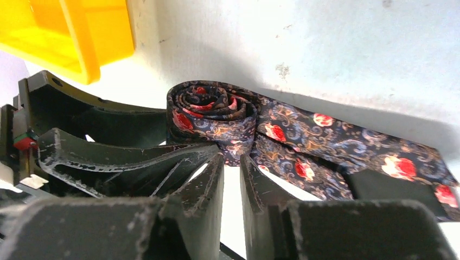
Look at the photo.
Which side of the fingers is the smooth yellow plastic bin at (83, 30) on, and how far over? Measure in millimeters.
118mm to the left
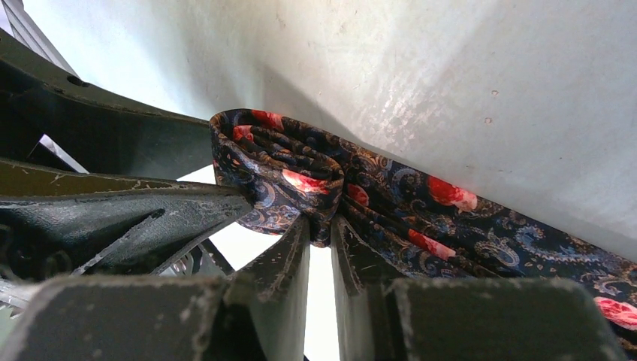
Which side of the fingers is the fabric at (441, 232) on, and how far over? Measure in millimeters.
45mm to the right
